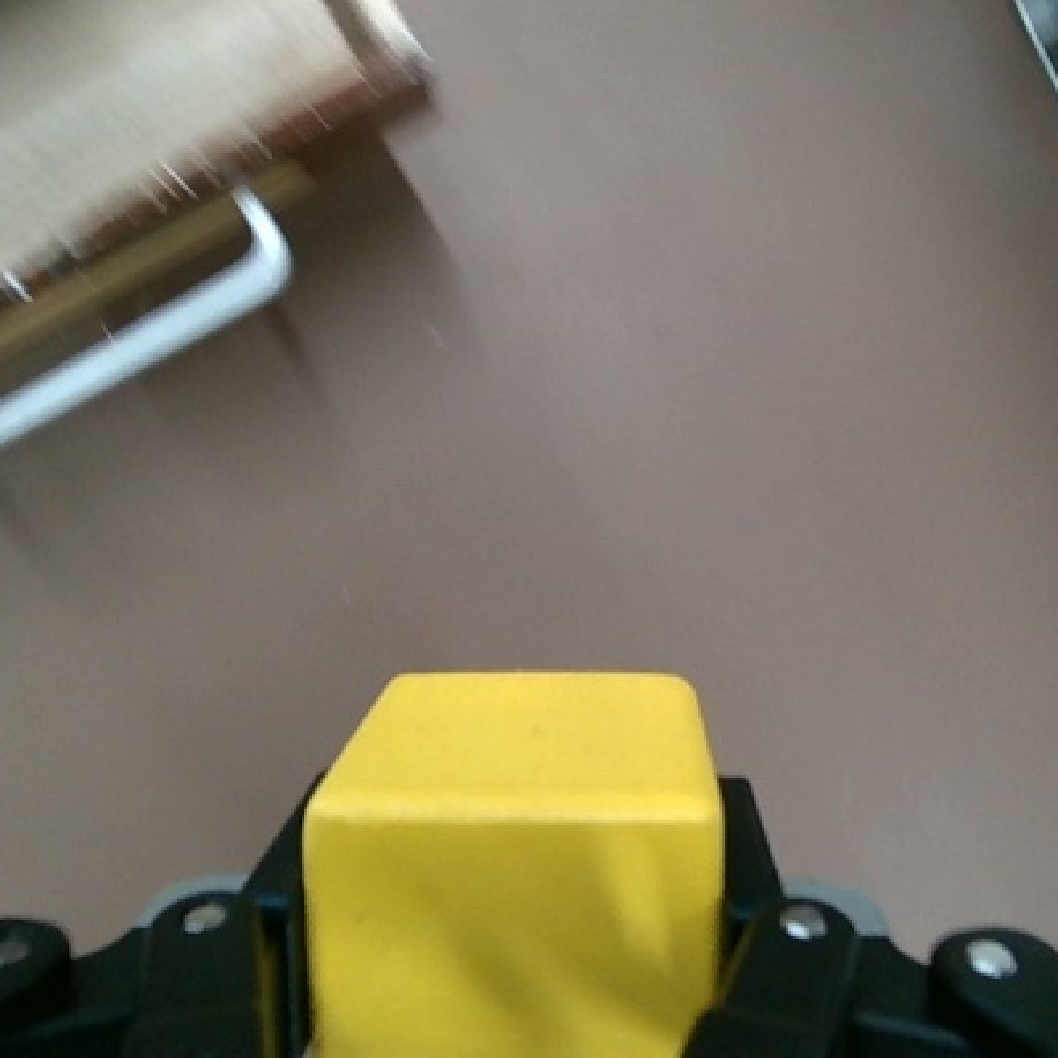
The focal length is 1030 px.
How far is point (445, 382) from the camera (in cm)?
54.6
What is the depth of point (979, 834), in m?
0.578
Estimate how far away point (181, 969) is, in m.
0.106
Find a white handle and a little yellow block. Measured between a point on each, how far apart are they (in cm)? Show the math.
White handle: at (239, 289), depth ≈ 39.0 cm
Little yellow block: at (514, 839), depth ≈ 12.4 cm
Gap in the image plane ≈ 17.0 cm
Depth gap = 39.0 − 12.4 = 26.6 cm
Straight-line distance = √(gap in the image plane² + depth gap²) = √(17.0² + 26.6²) = 31.6 cm
